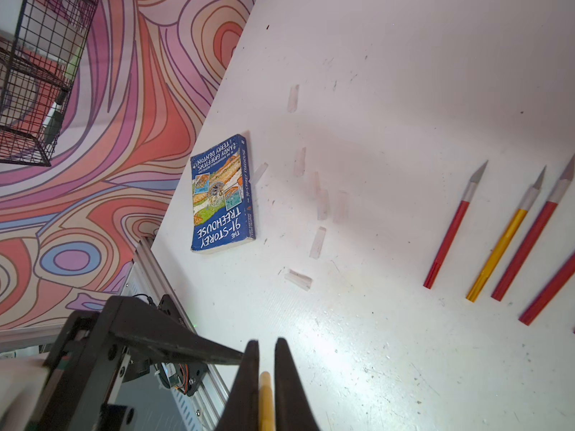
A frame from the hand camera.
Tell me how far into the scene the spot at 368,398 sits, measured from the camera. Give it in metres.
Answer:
around 0.294 metres
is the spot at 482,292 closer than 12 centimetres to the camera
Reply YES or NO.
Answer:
NO
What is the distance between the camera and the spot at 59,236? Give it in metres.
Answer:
around 0.529 metres
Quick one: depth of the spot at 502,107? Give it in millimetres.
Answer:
around 275 millimetres
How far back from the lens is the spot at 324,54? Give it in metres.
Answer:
around 0.418 metres
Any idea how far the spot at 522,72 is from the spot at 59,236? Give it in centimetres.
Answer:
around 84.5 centimetres
